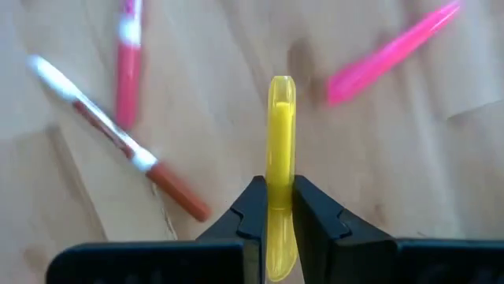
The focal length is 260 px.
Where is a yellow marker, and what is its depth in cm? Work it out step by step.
Position in the image: (282, 247)
Opposite edges: (265, 178), (293, 178)
Apparent span = 293 - 265 = 28 px
Physical span ≈ 1.1 cm
Depth = focal length · physical span / apparent span = 260 · 1.1 / 28 = 10.2 cm
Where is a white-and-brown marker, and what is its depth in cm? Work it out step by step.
Position in the image: (150, 166)
Opposite edges: (29, 58), (208, 217)
Apparent span = √((208 - 29)² + (217 - 58)²) = 239 px
Physical span ≈ 14.8 cm
Depth = focal length · physical span / apparent span = 260 · 14.8 / 239 = 16.1 cm
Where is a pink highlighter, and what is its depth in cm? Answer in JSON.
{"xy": [359, 75], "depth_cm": 15.1}
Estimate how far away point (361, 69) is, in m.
0.15
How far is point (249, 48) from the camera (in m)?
0.16
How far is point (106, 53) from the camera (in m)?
0.16
